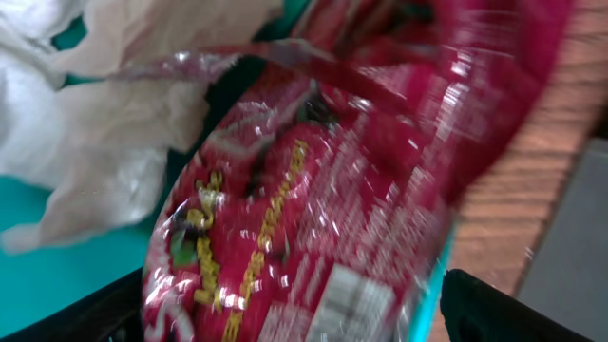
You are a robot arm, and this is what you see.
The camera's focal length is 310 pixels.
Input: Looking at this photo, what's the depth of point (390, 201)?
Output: around 7.9cm
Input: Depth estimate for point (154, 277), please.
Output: around 7.4cm
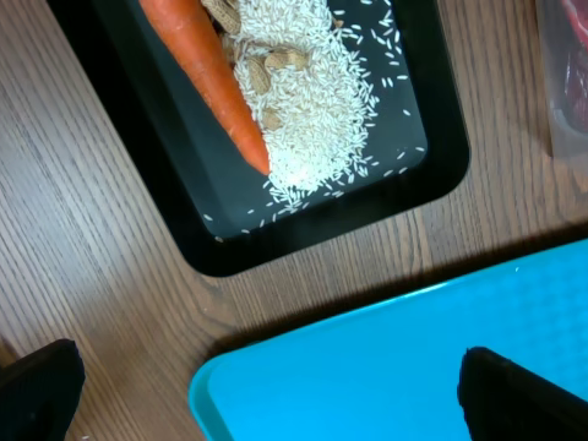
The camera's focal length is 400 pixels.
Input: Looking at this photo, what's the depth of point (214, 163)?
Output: around 27.1cm
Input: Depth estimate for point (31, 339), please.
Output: around 31.5cm
